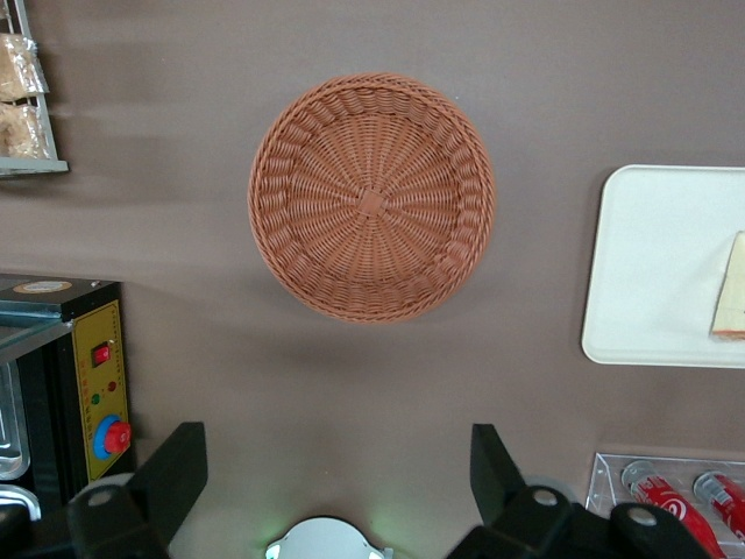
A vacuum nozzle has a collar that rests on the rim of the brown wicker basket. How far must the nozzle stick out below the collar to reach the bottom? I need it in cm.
4.7

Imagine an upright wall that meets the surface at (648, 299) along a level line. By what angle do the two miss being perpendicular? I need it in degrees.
0

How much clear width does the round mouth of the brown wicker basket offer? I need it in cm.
27.4

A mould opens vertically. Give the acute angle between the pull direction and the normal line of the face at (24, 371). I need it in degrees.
2

